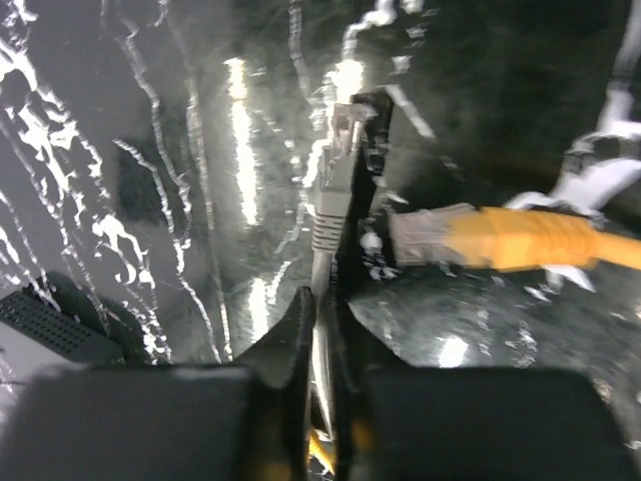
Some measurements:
What is the distance between the camera and the spot at (214, 25)? Use inches. Tell me briefly. -> It's about 4.5 inches away.
Is the distance from the camera to the spot at (66, 176) smaller than the distance from the camera to the spot at (593, 65)? Yes or no? -> No.
What distance is the spot at (283, 435) from the camera at? Use inches. Tell me briefly. -> Approximately 2.5 inches.
